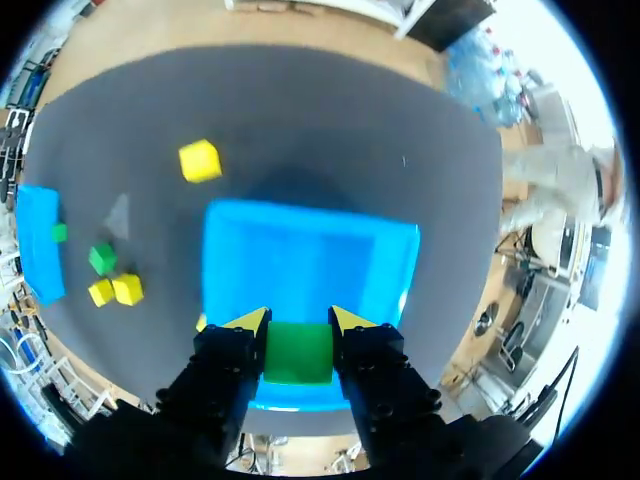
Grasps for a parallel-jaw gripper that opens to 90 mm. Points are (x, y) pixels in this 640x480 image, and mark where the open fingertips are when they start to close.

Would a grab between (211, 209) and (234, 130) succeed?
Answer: No

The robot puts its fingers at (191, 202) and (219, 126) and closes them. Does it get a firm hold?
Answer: Yes

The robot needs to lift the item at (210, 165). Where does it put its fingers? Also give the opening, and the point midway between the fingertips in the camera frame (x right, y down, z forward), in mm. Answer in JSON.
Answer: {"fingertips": [[173, 169], [238, 154]], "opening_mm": 76, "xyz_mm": [-107, -74, 192]}

